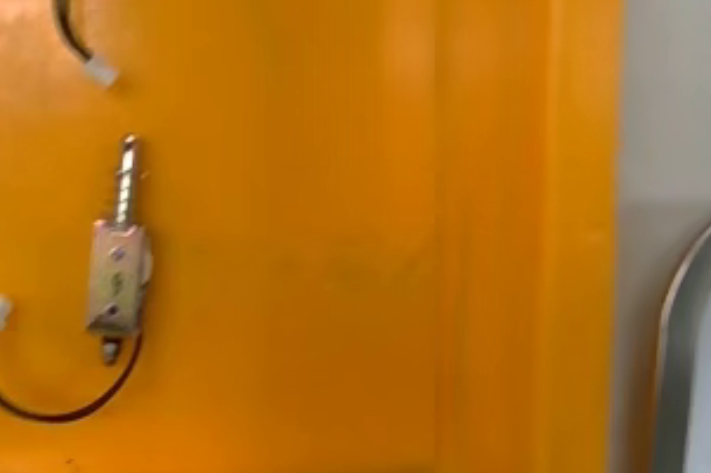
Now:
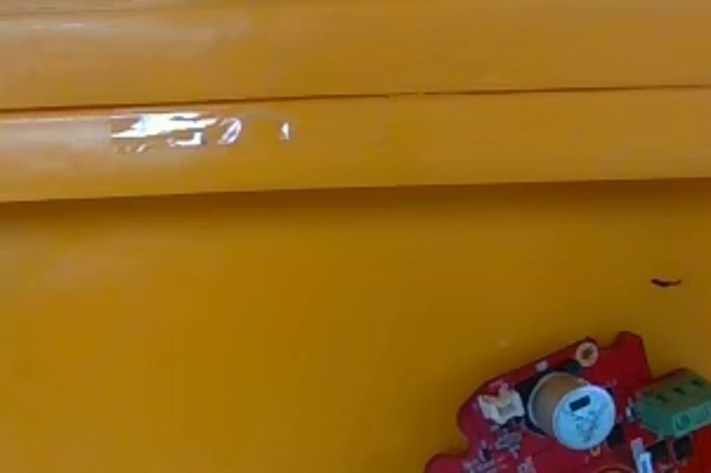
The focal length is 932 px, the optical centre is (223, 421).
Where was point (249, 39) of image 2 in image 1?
out of view
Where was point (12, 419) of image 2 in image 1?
out of view
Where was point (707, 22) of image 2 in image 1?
out of view
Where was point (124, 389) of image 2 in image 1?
out of view
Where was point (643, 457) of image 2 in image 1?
out of view
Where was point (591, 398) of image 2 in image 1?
out of view
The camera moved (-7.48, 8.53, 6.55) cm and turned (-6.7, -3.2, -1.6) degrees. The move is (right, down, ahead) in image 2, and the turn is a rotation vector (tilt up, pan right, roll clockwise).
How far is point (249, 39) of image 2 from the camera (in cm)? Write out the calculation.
In image 1: out of view, so can't triangulate
Depth by eye ≈ 15.5 cm
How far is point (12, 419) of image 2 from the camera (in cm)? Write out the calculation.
In image 1: out of view, so can't triangulate
Depth by eye ≈ 24.8 cm
